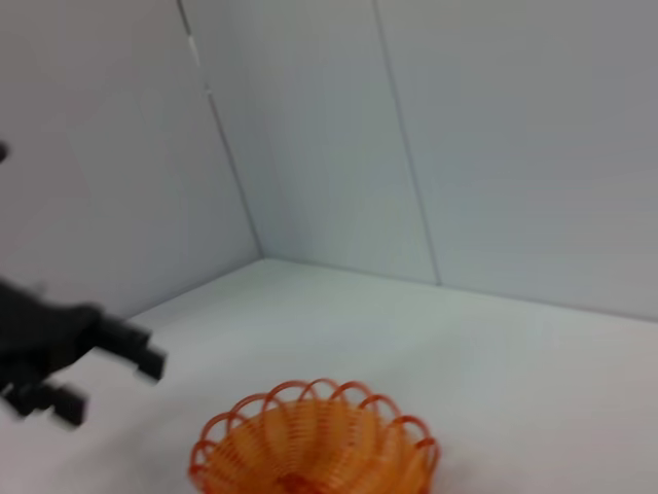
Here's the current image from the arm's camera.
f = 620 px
Query: If you stretched a string from the point at 309,80 straight to the point at 573,449, how long would it be (cm)? Tell me briefly.
Result: Best guess: 50.4 centimetres.
Query: If you stretched a string from the point at 128,383 straight to the point at 613,55, how long would it be (cm)? Tell me briefly.
Result: Best guess: 56.9 centimetres.
Query: If you stretched a string from the point at 388,377 straight to the point at 623,328, how long would it be (cm)? Tell me briefly.
Result: Best guess: 19.8 centimetres.
Query: Check whether the point at 388,377 lies at a greater depth than the point at 128,383.
Result: No.
Query: How far is the point at 623,328 from where the picture was taken (cm)? Tell me briefly.
Result: 51.6 centimetres or so.
Query: How far from the camera would you say the point at 613,271 is (cm)? Tell me briefly.
Result: The camera is 51.9 centimetres from the point at 613,271.
Query: Does the gap between the lens and the point at 573,449 exceed 90 centimetres?
Result: No.
Query: Looking at this photo, is the point at 309,80 farther from the camera than the point at 613,55?
Result: Yes.
